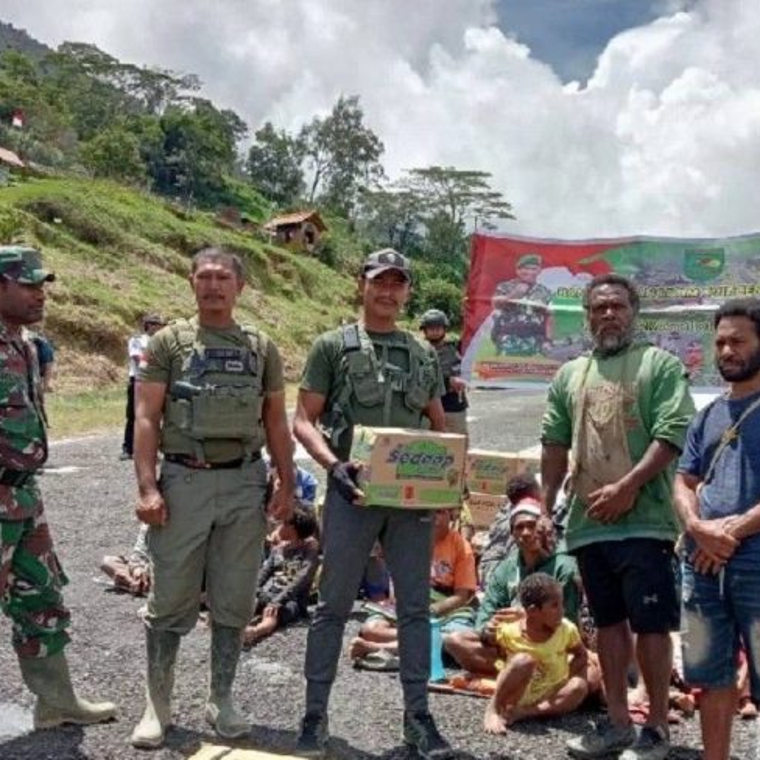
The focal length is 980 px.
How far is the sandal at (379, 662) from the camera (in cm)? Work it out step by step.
Opposite edges: (353, 661), (399, 661)
Real span ≈ 25.3 cm
Span in the image = 399 - 353 = 46 px
Depth = focal length * real span / span in the image = 980 * 25.3 / 46 = 539.0 cm
